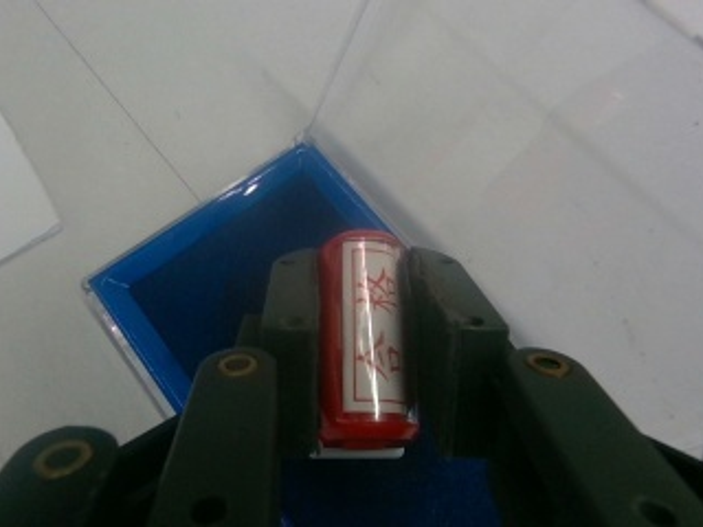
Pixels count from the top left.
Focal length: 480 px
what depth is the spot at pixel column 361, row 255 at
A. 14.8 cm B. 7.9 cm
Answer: B
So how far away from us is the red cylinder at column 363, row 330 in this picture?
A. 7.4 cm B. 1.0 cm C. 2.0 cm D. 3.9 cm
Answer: A
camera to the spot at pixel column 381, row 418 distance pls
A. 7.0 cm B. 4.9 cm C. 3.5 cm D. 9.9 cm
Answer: A
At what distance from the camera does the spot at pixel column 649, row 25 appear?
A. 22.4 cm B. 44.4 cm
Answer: A
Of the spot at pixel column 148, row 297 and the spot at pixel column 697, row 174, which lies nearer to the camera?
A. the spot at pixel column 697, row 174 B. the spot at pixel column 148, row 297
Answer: B
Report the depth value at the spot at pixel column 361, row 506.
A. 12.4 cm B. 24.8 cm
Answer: A
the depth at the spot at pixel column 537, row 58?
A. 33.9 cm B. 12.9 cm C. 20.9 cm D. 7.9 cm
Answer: C
